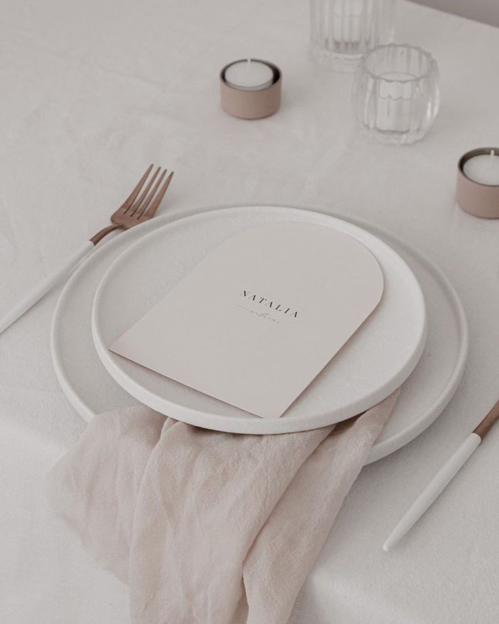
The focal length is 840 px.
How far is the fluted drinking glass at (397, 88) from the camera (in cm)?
102.1
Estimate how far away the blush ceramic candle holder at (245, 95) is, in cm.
107.3
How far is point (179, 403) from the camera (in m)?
0.723
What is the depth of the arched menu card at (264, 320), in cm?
73.1
